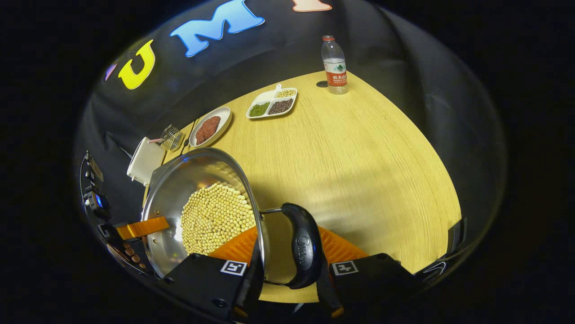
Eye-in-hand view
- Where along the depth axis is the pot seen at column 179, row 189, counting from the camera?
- roughly 8.3 in
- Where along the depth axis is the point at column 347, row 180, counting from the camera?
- roughly 9.5 in
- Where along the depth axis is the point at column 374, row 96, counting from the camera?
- roughly 12.8 in
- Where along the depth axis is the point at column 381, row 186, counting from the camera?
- roughly 8.3 in
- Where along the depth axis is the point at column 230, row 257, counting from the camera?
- roughly 2.9 in
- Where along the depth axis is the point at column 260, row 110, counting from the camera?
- roughly 17.1 in
